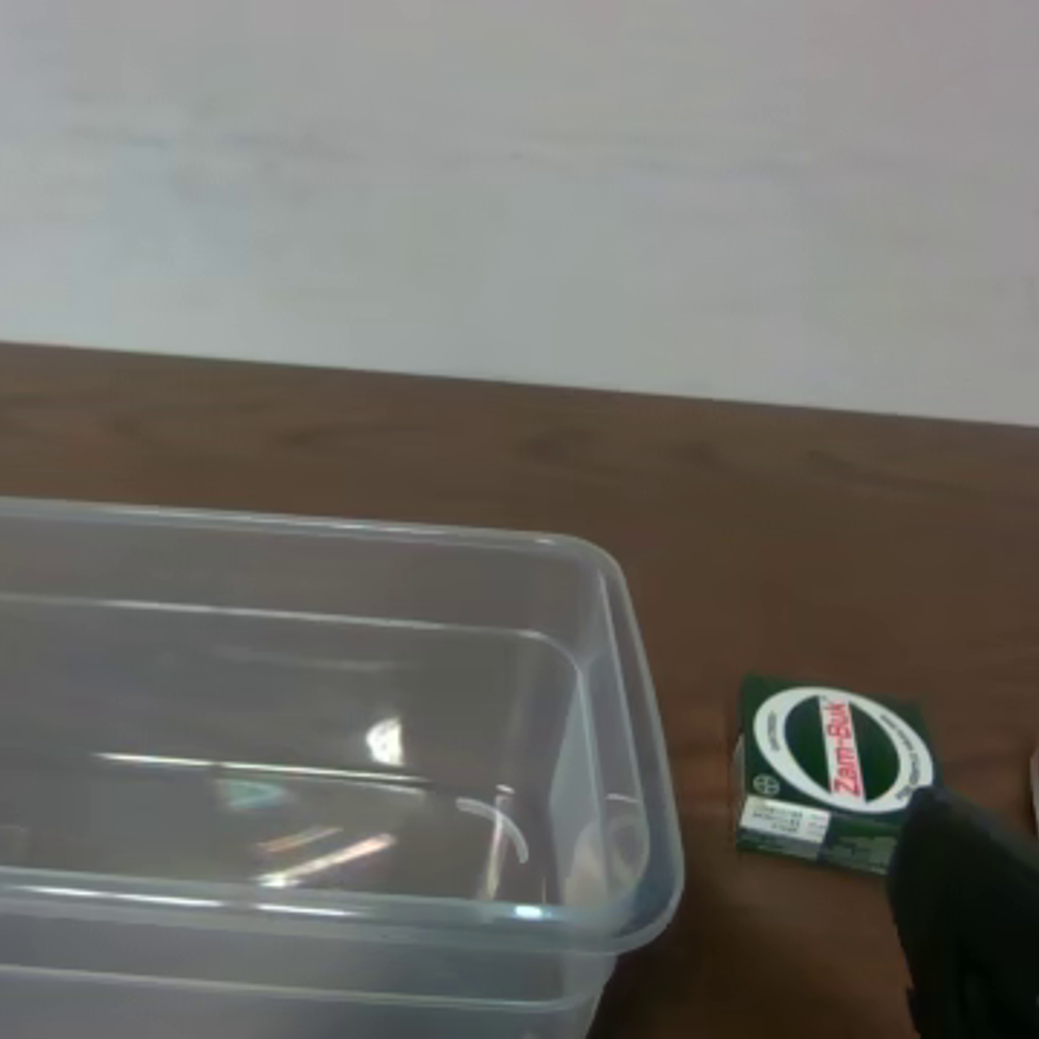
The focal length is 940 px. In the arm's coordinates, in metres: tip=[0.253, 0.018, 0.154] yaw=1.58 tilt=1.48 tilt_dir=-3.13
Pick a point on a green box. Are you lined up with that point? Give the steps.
Green box: pixel (832, 777)
Where the gripper would land if lowered straight down: below the image
Error right in the image: about 0.124 m
Error up in the image: about 0.150 m
Image right, in the arm's axes = (cos(yaw), sin(yaw)) = (cos(1.58), sin(1.58)) = (-0.009, 1.000)
Image up, in the arm's axes = (-sin(yaw), cos(yaw)) = (-1.000, -0.009)
Move = error right * image right + error up * image up = 0.124 * (-0.009, 1.000) + 0.150 * (-1.000, -0.009) = (-0.151, 0.123) m
Target = tip + move = (0.253, 0.018) + (-0.151, 0.123) = (0.102, 0.141) m
Distance to move = sqrt((-0.151)^2 + 0.123^2) = 0.195 m
Lined up (within 0.02 m)? 0.195 >= 0.02, so no
